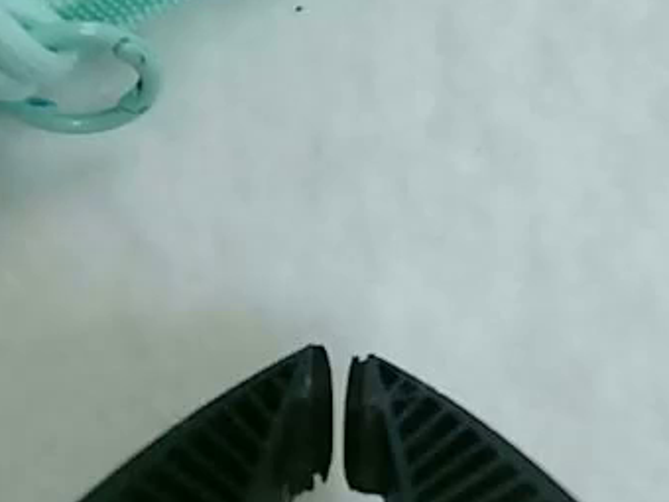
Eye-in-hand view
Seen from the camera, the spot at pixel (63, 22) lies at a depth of 129 millimetres.
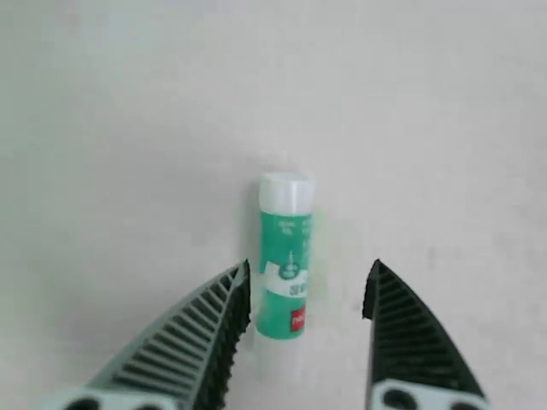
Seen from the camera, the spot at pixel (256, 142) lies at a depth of 156 millimetres.
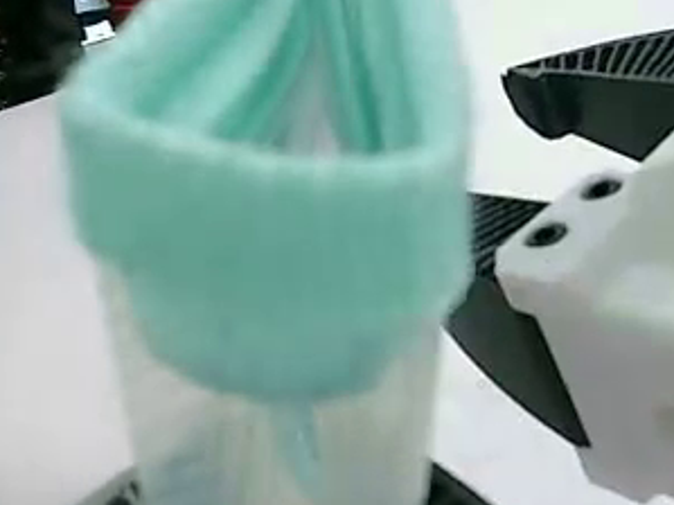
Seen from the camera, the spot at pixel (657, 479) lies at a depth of 129 millimetres.
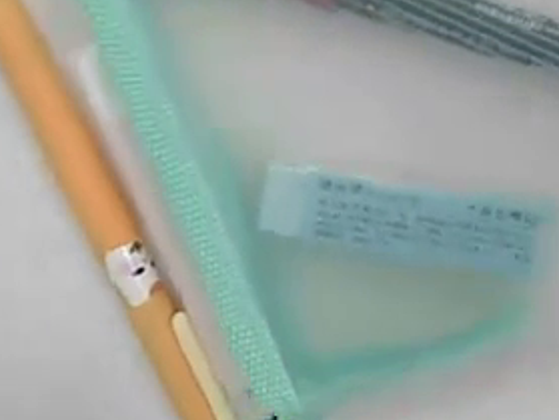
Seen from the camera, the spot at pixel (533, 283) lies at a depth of 201 millimetres.
